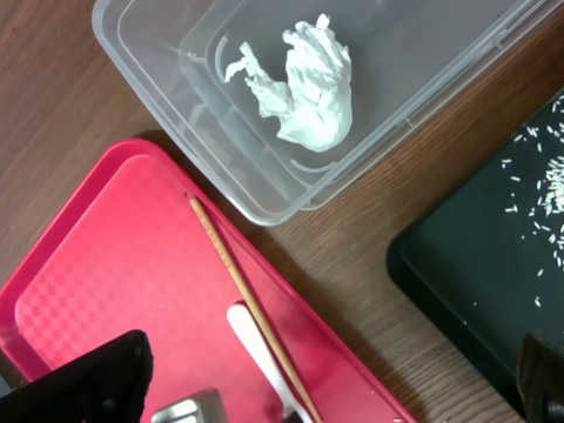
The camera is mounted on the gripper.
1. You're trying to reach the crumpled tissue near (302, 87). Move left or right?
left
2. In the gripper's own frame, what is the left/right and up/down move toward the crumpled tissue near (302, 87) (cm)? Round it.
left 2cm, then up 4cm
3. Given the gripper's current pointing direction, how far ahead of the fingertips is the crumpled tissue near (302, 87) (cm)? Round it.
about 22cm
